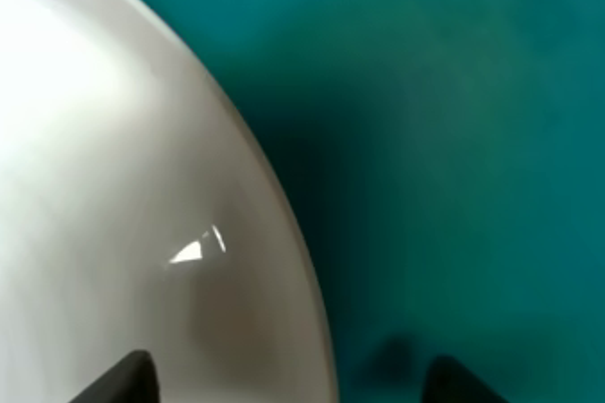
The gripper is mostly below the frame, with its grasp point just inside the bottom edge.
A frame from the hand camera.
left/right distance from the fingertips to the large teal serving tray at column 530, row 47
a. 4.7 centimeters to the right
b. 4.7 centimeters to the left
Answer: a
Along the line the hand is pointing, how far ahead of the fingertips does the large teal serving tray lie?
a. 4.0 centimeters
b. 2.2 centimeters
c. 7.3 centimeters
d. 1.2 centimeters
Answer: a
